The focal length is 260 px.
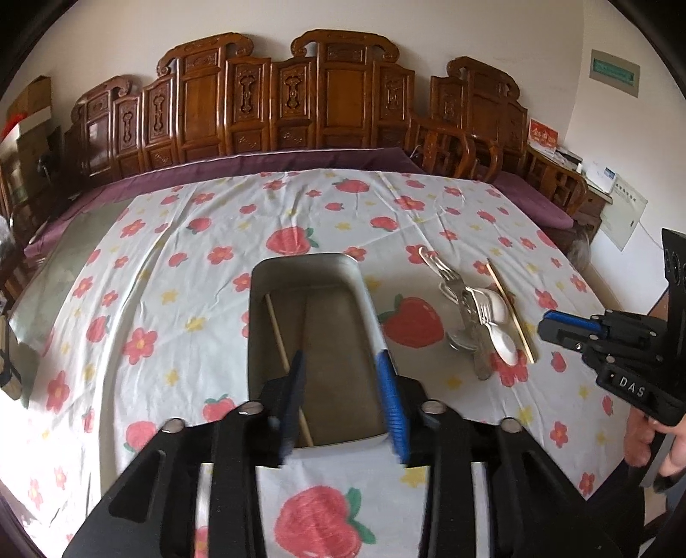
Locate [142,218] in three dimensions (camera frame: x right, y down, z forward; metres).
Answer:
(-0.456, -0.167, 0.456)

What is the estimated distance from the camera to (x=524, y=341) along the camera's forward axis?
0.295m

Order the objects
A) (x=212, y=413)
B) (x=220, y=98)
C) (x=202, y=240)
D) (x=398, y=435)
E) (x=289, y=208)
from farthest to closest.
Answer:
(x=220, y=98)
(x=289, y=208)
(x=202, y=240)
(x=212, y=413)
(x=398, y=435)

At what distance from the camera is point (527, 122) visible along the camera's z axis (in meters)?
1.093

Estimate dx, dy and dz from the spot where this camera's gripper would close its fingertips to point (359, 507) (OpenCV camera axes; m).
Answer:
(0.015, 0.148, 0.039)

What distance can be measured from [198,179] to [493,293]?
1.045 meters

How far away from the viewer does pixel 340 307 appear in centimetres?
32.1

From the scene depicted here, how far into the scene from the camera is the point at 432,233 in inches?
17.92

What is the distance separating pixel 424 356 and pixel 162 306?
0.342 metres

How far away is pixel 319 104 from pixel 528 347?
48.91 inches

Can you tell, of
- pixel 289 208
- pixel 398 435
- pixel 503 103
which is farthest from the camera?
pixel 503 103

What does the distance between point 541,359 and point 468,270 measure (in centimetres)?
18.3

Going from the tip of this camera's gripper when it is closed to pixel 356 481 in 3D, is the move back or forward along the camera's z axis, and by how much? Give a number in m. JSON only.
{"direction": "forward", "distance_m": 0.056}

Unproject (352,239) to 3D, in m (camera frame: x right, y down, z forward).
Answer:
(0.016, -0.085, 0.421)

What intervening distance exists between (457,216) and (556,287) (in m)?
0.261

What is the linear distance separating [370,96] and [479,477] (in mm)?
1380

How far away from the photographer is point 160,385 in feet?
0.740

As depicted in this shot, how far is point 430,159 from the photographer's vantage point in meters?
0.945

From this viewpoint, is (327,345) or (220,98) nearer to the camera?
(327,345)

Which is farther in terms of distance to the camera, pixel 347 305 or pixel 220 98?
pixel 220 98

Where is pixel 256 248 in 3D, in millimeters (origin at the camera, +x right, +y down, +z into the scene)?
(-134, -67, 391)

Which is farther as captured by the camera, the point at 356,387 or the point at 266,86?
the point at 266,86

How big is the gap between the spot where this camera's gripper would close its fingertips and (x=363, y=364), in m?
0.147

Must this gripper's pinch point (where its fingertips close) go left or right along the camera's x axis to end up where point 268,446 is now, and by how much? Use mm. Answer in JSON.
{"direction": "left", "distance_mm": 22}

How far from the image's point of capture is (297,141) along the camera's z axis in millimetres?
1095

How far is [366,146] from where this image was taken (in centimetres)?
115.1

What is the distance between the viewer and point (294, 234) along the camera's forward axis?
42.1 centimetres
